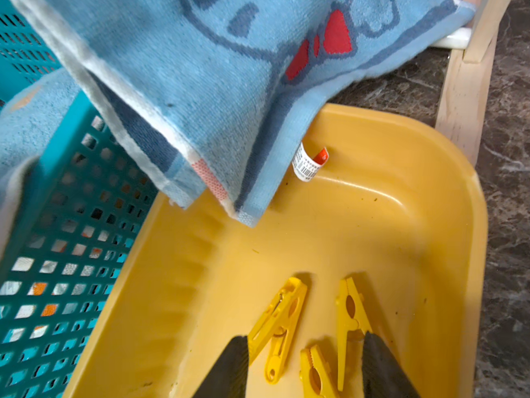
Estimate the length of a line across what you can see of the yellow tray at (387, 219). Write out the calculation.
True size: about 16.5 cm
Edges: (124, 267), (483, 266)
Size in the image = sqrt((483 - 124)^2 + (267 - 266)^2) = 359 px
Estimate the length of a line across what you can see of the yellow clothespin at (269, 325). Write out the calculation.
True size: about 2.3 cm
Edges: (256, 322), (293, 333)
Size in the image = sqrt((293 - 256)^2 + (333 - 322)^2) = 39 px
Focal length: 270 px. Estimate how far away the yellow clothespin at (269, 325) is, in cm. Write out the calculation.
Depth = focal length * true size / size in the image = 270 * 2.3 / 39 = 15.9 cm
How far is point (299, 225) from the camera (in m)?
0.192
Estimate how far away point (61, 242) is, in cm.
14.5
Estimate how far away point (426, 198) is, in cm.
15.9
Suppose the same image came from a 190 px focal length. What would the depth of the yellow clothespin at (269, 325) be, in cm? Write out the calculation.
Depth = focal length * true size / size in the image = 190 * 2.3 / 39 = 11.2 cm
